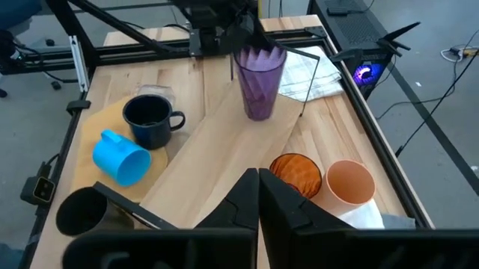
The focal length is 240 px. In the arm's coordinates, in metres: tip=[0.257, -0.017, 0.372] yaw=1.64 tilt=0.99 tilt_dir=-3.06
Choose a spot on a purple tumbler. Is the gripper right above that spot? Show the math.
Purple tumbler: pixel (260, 78)
Spot straight below the gripper: below the picture
Offset right in the picture ≈ 0.024 m
Offset up in the picture ≈ 0.269 m
Picture right, in the arm's axes = (cos(yaw), sin(yaw)) = (cos(1.64), sin(1.64)) = (-0.069, 0.998)
Picture up, in the arm's axes = (-sin(yaw), cos(yaw)) = (-0.998, -0.069)
Move = offset right × picture right + offset up × picture up = 0.024 × (-0.069, 0.998) + 0.269 × (-0.998, -0.069) = (-0.270, 0.005) m
New position = tip + move = (0.257, -0.017) + (-0.270, 0.005) = (-0.013, -0.012) m
Length of the move = √((-0.270)² + 0.005²) = 0.270 m
Lined up (within 0.02 m)? 0.270 ≥ 0.02, so no
